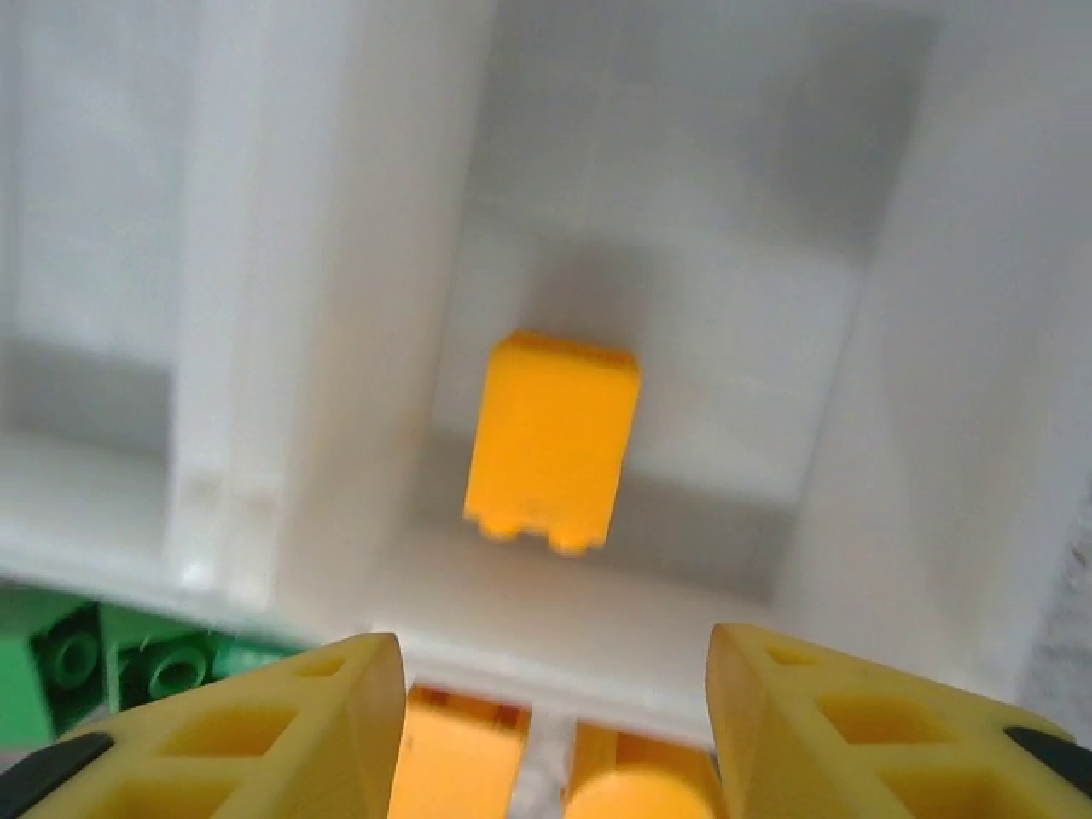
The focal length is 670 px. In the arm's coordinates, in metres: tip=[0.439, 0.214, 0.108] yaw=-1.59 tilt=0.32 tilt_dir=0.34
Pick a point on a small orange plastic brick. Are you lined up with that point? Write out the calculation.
Small orange plastic brick: at (558, 401)
Going straight down, the gripper lands at: (581, 542)
Gap right in the image ≈ -0.004 m
Gap up in the image ≈ 0.031 m
Image right, in the arm's axes = (cos(yaw), sin(yaw)) = (cos(-1.59), sin(-1.59)) = (-0.019, -1.000)
Image up, in the arm's axes = (-sin(yaw), cos(yaw)) = (1.000, -0.019)
Move = gap right × image right + gap up × image up = -0.004 × (-0.019, -1.000) + 0.031 × (1.000, -0.019) = (0.031, 0.003) m
Goal = tip + move = (0.439, 0.214) + (0.031, 0.003) = (0.470, 0.217) m
Distance to move = √(0.031² + 0.003²) = 0.031 m
Lined up (within 0.02 m)? 0.031 ≥ 0.02, so no
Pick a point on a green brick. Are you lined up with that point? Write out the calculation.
Green brick: at (52, 647)
Going straight down, the gripper lands at: (581, 542)
Gap right in the image ≈ -0.145 m
Gap up in the image ≈ -0.038 m
Image right, in the arm's axes = (cos(yaw), sin(yaw)) = (cos(-1.59), sin(-1.59)) = (-0.019, -1.000)
Image up, in the arm's axes = (-sin(yaw), cos(yaw)) = (1.000, -0.019)
Move = gap right × image right + gap up × image up = -0.145 × (-0.019, -1.000) + (-0.038) × (1.000, -0.019) = (-0.035, 0.146) m
Goal = tip + move = (0.439, 0.214) + (-0.035, 0.146) = (0.404, 0.360) m
Distance to move = √((-0.035)² + 0.146²) = 0.150 m
Lined up (within 0.02 m)? 0.150 ≥ 0.02, so no
